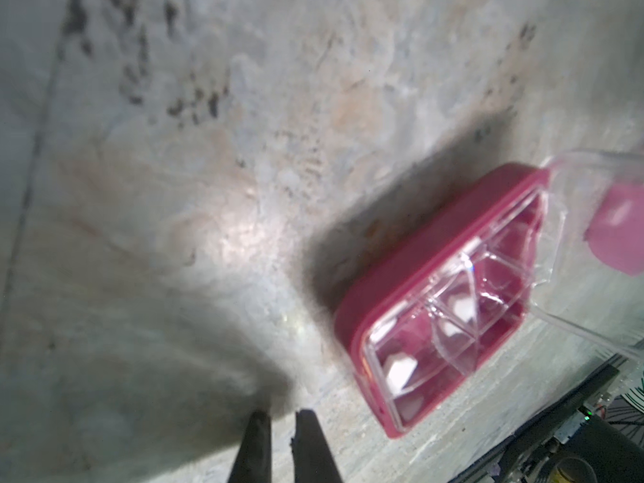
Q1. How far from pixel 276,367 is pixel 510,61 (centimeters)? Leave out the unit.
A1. 9.8

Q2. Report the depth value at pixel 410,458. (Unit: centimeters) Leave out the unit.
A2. 19.2

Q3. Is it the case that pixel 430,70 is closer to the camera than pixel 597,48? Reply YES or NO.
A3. YES.

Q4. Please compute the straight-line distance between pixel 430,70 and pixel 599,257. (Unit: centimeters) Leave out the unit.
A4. 16.0

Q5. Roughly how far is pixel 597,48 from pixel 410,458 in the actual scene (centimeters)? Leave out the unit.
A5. 19.2

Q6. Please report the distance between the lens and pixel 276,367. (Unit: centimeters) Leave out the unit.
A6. 9.0

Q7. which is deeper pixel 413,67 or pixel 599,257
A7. pixel 599,257

